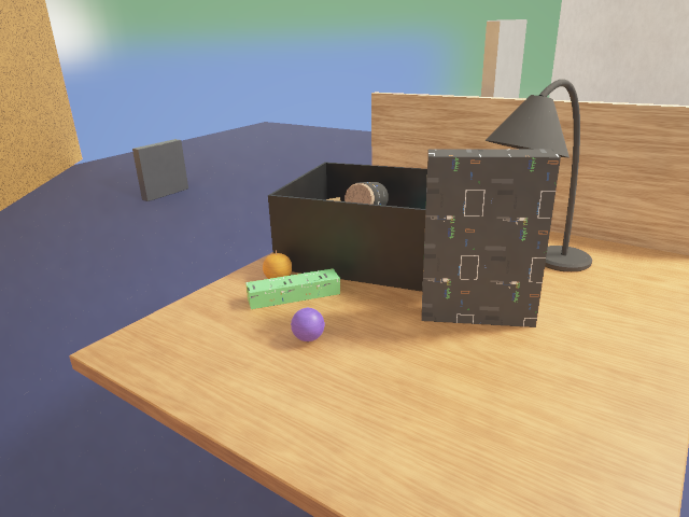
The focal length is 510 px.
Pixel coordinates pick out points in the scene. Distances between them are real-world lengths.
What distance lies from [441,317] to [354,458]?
0.352m

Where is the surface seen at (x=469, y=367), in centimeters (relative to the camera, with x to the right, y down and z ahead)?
(19.2, 16.8, 79.5)

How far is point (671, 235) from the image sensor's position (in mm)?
1155

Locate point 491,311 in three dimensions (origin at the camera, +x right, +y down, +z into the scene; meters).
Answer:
(0.254, 0.092, 0.894)

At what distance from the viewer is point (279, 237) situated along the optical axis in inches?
43.36

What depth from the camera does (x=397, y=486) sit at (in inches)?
23.34

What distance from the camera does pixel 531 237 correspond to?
83.0 cm

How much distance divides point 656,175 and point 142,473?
150.8 cm

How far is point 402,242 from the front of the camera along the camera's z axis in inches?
39.37

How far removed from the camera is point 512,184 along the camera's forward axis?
800mm

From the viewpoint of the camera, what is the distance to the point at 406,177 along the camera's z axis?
4.114 ft

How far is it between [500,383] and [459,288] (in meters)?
0.187

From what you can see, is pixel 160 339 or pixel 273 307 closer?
pixel 160 339

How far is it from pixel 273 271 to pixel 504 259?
454 mm

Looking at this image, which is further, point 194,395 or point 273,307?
point 273,307

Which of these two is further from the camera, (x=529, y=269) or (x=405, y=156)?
(x=405, y=156)

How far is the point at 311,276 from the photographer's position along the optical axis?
1.018 metres
